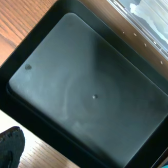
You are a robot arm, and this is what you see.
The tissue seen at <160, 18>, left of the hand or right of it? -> Right.
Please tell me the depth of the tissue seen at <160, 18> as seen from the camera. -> 22 centimeters.
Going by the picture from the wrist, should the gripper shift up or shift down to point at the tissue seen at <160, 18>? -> Up.
